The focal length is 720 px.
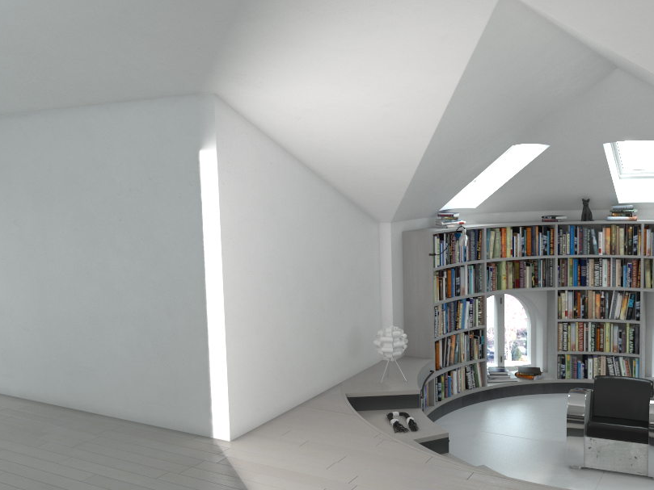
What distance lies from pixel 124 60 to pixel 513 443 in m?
5.02

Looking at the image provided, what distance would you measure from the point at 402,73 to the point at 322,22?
0.66 m

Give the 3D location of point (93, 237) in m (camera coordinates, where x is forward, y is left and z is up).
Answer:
(5.98, 1.95, 0.06)

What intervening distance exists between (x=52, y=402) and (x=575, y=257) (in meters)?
5.85

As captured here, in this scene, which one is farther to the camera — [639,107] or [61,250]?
[639,107]

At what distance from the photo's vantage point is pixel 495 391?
841 centimetres

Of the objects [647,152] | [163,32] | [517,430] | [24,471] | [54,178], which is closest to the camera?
[163,32]

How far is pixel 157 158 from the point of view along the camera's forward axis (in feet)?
18.1

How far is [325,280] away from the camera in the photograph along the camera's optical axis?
6.60 m

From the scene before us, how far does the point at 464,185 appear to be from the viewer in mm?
7586

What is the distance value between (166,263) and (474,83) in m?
2.68

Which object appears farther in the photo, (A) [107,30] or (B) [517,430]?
(B) [517,430]

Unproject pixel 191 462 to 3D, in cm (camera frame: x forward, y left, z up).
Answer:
(506, 96, -154)

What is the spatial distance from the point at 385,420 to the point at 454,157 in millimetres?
2388

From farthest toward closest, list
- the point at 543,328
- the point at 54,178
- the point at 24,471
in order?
the point at 543,328
the point at 54,178
the point at 24,471

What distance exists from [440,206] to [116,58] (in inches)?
161

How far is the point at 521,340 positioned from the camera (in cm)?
2767

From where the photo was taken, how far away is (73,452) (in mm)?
5313

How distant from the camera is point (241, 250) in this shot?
18.1 ft

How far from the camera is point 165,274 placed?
560cm

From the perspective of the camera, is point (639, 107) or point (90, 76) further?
point (639, 107)

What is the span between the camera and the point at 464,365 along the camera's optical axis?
812 centimetres

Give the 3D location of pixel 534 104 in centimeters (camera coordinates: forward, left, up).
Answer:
(602, -174, 118)
